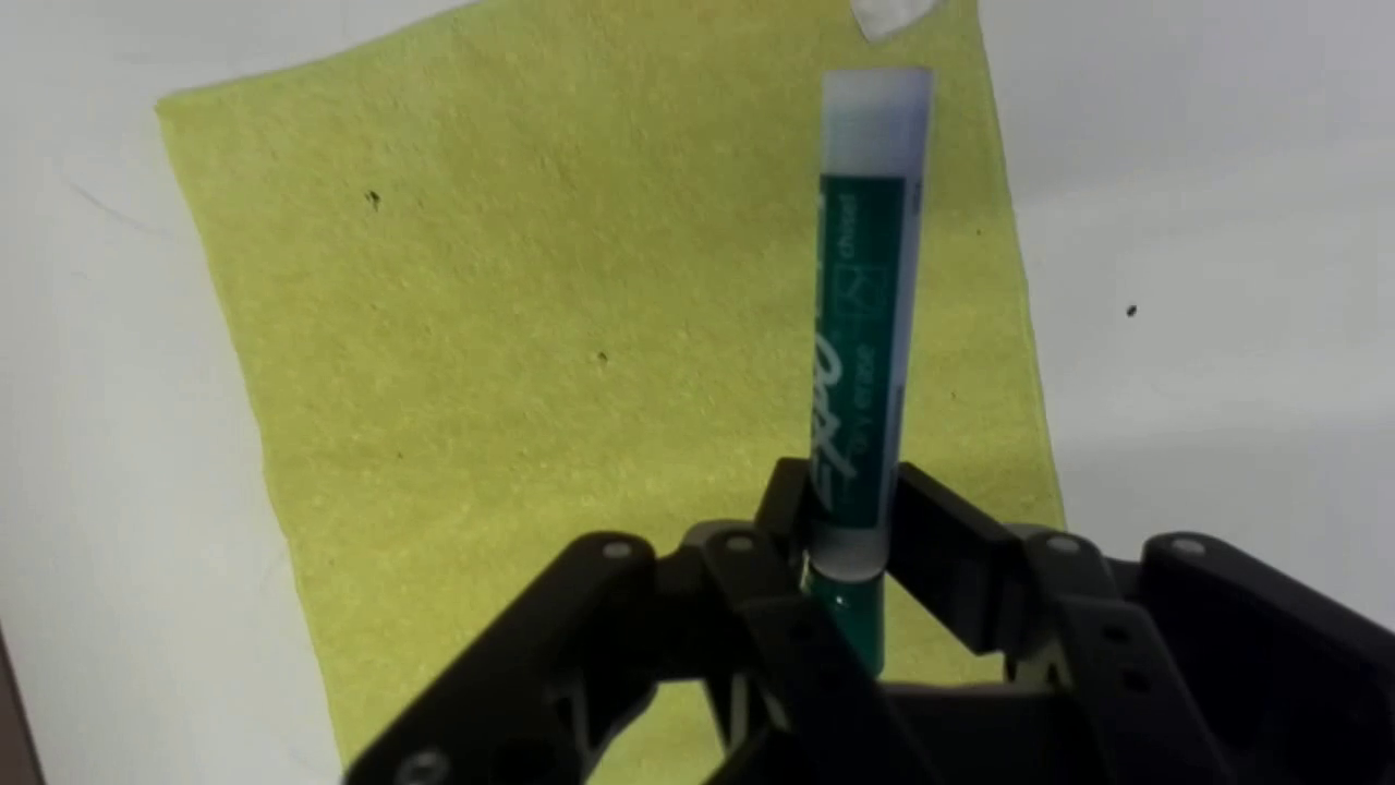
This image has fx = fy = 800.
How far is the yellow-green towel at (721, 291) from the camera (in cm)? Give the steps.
Actual size ≈ 31.2 cm
Endpoints: (259, 425), (1009, 209)
Apparent size = √((1009 − 259)² + (425 − 209)²) = 780 px
Distance from the camera = focal length × actual size / apparent size = 800 × 31.2 / 780 = 32.0 cm
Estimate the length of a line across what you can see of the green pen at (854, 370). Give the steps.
Actual size ≈ 1.6 cm
Endpoints: (814, 369), (905, 372)
Apparent size = √((905 − 814)² + (372 − 369)²) = 91 px
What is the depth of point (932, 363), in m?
0.30
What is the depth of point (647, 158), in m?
0.30
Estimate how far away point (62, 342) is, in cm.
34.1
